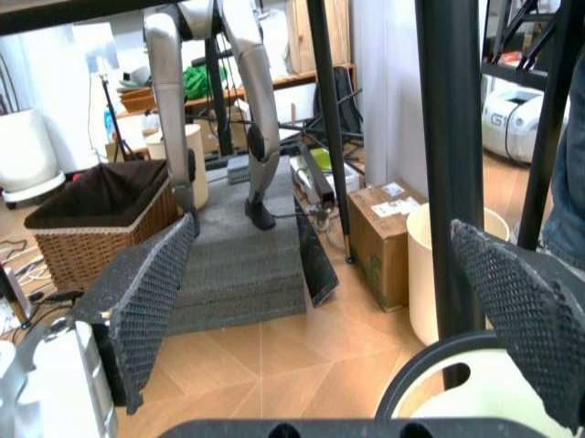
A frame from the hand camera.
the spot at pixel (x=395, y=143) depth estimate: 1.126 m
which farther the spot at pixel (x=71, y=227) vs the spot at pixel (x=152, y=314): the spot at pixel (x=71, y=227)
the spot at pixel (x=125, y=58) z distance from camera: 2.284 m
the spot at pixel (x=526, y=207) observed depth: 0.771 m
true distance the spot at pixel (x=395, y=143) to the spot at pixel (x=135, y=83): 1.845 m
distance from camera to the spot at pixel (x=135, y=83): 2.088 m
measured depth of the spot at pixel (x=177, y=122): 0.946 m
